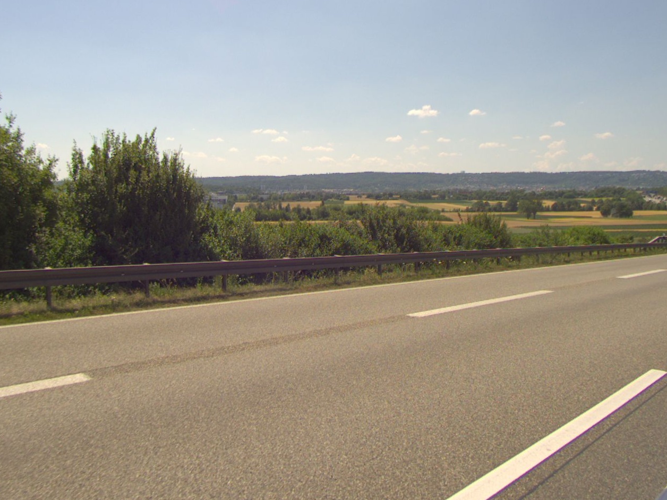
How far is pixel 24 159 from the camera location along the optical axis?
40.7ft

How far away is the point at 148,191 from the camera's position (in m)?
14.3

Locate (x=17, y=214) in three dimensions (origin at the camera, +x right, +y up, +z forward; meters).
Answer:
(-7.49, 0.79, 11.62)

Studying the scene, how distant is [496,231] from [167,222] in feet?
65.5

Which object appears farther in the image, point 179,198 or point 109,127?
point 179,198

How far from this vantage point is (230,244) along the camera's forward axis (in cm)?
1575

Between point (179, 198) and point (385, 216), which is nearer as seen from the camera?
point (179, 198)

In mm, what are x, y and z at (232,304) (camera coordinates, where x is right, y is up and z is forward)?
(-1975, -1032, 10134)

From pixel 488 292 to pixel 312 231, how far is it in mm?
7860

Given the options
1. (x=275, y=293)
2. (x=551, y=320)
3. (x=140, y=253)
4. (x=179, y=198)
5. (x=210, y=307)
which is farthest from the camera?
(x=179, y=198)

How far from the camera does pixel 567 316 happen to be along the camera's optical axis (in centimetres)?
968

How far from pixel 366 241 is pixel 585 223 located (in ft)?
96.4

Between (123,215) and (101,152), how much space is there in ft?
6.96

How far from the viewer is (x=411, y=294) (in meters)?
12.3

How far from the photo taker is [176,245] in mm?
14690

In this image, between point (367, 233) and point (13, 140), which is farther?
point (367, 233)

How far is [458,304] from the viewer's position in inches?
425

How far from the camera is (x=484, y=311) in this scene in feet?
33.1

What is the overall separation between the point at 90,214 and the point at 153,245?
6.19 feet

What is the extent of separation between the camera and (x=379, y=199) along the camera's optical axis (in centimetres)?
2415

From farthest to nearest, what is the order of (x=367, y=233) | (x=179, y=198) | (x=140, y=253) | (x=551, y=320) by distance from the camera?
(x=367, y=233) > (x=179, y=198) > (x=140, y=253) > (x=551, y=320)

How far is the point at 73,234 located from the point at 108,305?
4383 mm

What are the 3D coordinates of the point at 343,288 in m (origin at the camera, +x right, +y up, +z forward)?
(0.22, -0.90, 13.20)
